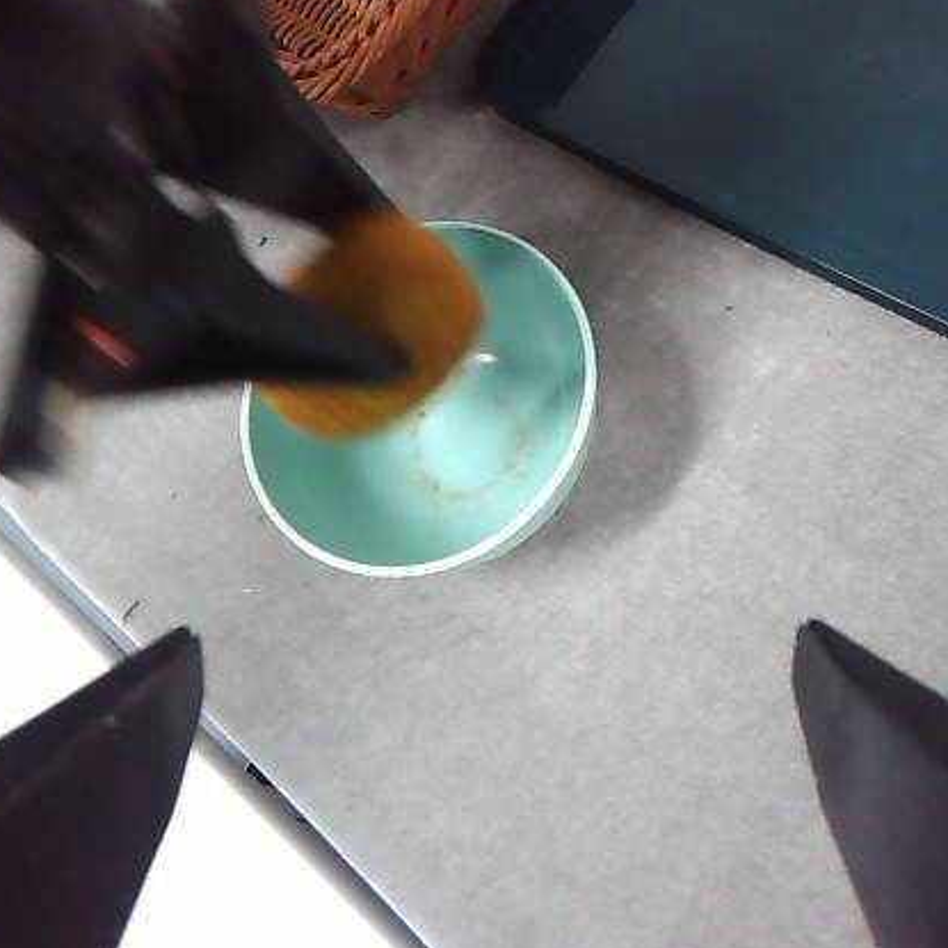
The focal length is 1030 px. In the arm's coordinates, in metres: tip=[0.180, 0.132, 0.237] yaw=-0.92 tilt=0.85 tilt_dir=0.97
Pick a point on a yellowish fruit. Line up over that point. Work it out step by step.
Yellowish fruit: pixel (371, 323)
Where the gripper would land: (733, 791)
Error right in the picture ≈ -0.066 m
Error up in the picture ≈ 0.104 m
Picture right, in the arm's axes = (cos(yaw), sin(yaw)) = (cos(-0.92), sin(-0.92)) = (0.606, -0.796)
Picture up, in the arm's axes = (-sin(yaw), cos(yaw)) = (0.796, 0.606)
Move = error right · picture right + error up · picture up = -0.066 · (0.606, -0.796) + 0.104 · (0.796, 0.606) = (0.043, 0.116) m
Target = tip + move = (0.180, 0.132) + (0.043, 0.116) = (0.223, 0.248) m
Length of the move = √(0.043² + 0.116²) = 0.124 m
Lined up before moving (within 0.02 m)? 0.124 ≥ 0.02, so no
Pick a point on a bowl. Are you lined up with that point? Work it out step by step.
Bowl: pixel (503, 485)
Where the gripper would land: (733, 791)
Error right in the picture ≈ -0.070 m
Error up in the picture ≈ 0.101 m
Picture right, in the arm's axes = (cos(yaw), sin(yaw)) = (cos(-0.92), sin(-0.92)) = (0.606, -0.796)
Picture up, in the arm's axes = (-sin(yaw), cos(yaw)) = (0.796, 0.606)
Move = error right · picture right + error up · picture up = -0.070 · (0.606, -0.796) + 0.101 · (0.796, 0.606) = (0.038, 0.117) m
Target = tip + move = (0.180, 0.132) + (0.038, 0.117) = (0.218, 0.249) m
Length of the move = √(0.038² + 0.117²) = 0.123 m
Lined up (within 0.02 m)? 0.123 ≥ 0.02, so no
